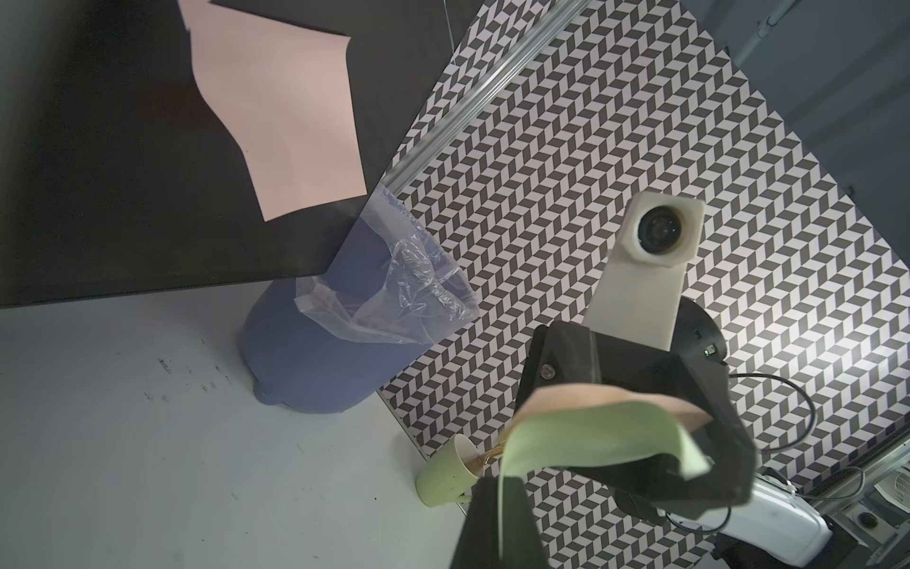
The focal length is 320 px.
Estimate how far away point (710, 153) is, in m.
0.611
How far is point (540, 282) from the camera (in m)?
0.683
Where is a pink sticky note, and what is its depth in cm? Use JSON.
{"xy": [270, 69], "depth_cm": 13.9}
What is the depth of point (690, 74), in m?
0.607
